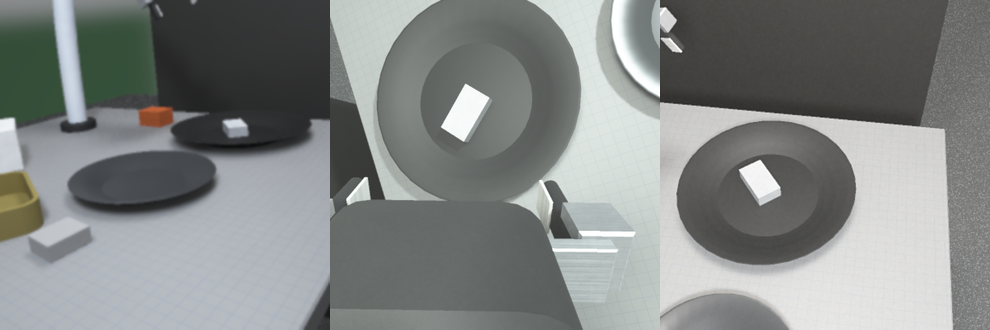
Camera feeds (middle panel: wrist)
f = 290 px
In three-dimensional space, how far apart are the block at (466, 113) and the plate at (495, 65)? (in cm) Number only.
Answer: 7.5
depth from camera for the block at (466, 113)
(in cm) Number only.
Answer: 37.1
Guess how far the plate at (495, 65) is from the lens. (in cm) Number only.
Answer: 38.1
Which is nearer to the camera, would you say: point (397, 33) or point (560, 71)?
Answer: point (560, 71)
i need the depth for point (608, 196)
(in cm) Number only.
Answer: 36.3
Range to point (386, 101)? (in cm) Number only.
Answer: 39.8
